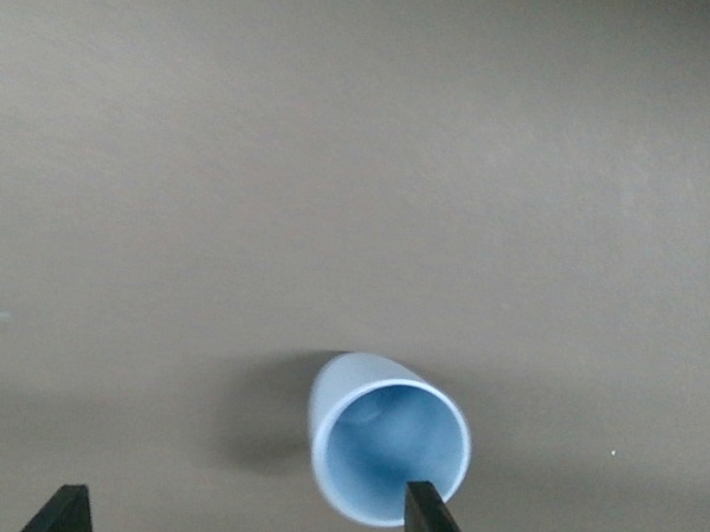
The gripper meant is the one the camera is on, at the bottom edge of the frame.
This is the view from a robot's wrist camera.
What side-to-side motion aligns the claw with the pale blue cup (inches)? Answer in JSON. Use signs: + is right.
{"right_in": 3.0}

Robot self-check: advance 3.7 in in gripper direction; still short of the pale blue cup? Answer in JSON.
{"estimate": true}

